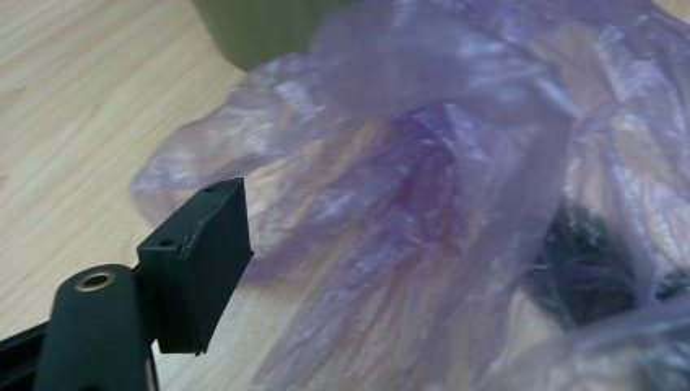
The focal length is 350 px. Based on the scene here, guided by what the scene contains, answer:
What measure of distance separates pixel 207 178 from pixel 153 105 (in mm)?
73

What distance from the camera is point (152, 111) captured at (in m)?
0.209

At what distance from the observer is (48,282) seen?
0.158 meters

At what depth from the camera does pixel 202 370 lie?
13.3cm

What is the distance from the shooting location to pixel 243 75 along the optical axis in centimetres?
21.7

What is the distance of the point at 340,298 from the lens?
0.128 metres

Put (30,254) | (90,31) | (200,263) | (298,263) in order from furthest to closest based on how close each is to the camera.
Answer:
(90,31) > (30,254) > (298,263) > (200,263)

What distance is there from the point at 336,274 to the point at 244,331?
4.3 centimetres

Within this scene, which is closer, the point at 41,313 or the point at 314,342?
the point at 314,342

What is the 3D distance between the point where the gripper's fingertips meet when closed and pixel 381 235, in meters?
0.037

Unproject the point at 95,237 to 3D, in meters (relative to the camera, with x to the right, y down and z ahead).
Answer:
(-0.120, 0.020, 0.168)

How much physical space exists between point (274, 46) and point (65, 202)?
0.443ft

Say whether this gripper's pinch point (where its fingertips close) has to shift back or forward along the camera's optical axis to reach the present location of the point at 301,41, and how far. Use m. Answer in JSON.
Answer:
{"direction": "forward", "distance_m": 0.070}

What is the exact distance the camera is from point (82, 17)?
27.3 centimetres

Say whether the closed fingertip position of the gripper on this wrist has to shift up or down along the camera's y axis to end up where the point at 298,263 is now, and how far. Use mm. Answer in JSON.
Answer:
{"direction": "down", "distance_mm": 20}

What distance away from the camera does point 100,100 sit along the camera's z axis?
0.218m

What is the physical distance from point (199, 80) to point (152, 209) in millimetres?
92

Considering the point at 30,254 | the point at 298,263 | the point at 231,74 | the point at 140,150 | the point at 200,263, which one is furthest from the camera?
the point at 231,74

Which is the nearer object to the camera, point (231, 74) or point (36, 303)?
point (36, 303)

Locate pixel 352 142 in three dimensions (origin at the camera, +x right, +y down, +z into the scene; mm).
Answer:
(4, -27, 179)

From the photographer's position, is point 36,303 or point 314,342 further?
point 36,303

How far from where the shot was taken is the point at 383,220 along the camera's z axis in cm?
15.4

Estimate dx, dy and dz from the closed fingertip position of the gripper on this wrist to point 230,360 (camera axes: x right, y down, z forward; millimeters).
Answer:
(-53, 56, 21)

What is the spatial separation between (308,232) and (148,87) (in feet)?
0.499

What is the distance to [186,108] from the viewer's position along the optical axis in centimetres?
20.7

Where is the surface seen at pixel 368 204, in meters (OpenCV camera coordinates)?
(0.010, 0.004, 0.157)

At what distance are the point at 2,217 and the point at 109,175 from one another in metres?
0.055
